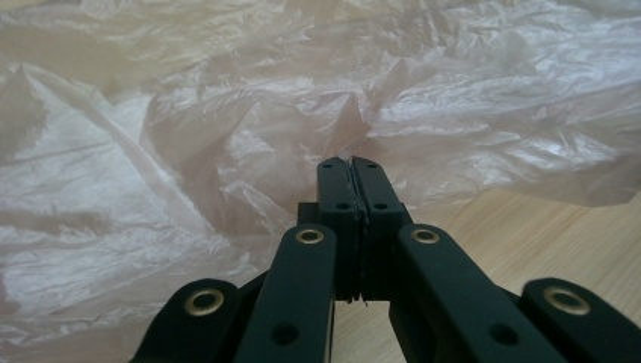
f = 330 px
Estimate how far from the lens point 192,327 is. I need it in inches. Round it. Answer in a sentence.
The depth is 2 in.
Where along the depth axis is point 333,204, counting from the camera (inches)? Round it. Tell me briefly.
3 in.
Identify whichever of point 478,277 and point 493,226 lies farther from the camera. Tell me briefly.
Farther: point 493,226
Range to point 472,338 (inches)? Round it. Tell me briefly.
Maybe 2 in.
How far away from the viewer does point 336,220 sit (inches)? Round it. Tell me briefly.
Roughly 3 in.
